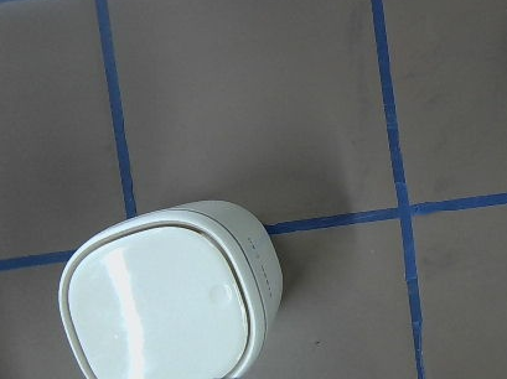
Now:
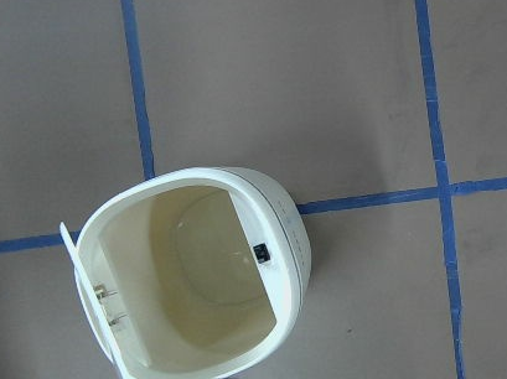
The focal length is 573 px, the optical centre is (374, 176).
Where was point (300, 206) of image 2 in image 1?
[270, 227]
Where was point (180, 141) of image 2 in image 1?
[157, 167]
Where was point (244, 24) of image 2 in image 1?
[216, 57]
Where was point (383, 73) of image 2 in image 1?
[346, 102]
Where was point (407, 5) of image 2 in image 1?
[368, 38]
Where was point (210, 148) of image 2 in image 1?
[185, 173]
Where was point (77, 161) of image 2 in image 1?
[61, 186]
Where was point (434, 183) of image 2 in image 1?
[395, 204]
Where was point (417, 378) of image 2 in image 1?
out of view
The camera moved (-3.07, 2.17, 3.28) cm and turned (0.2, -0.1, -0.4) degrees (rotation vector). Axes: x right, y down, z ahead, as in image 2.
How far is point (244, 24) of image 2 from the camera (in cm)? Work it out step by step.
Match in image 1: (216, 57)
Lens distortion: small
Corrected for the turn = (216, 57) rotated by (-0.2, 0.1, 0.4) degrees = (218, 58)
Disparity in y = 58 - 24 = 34 px
Pixels from centre = 58 - 176 = -118 px
Depth = (focal length * move down - pixels from centre * move ahead) / disparity = (573 * 2.17 - (-118) * 3.28) / 34 = (1243.41 - (-387.04)) / 34 = 1630.45 / 34 = 48.0 cm
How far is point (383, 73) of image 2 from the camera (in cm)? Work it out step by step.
Match in image 1: (346, 102)
Lens distortion: small
Corrected for the turn = (346, 102) rotated by (-0.2, 0.1, 0.4) degrees = (348, 104)
Disparity in x = 348 - 383 = -35 px
Pixels from centre = 348 - 374 = -26 px
Depth = (focal length * move right - pixels from centre * move ahead) / disparity = (573 * (-3.07) - (-26) * 3.28) / (-35) = (-1759.11 - (-85.28)) / (-35) = -1673.83 / (-35) = 47.8 cm
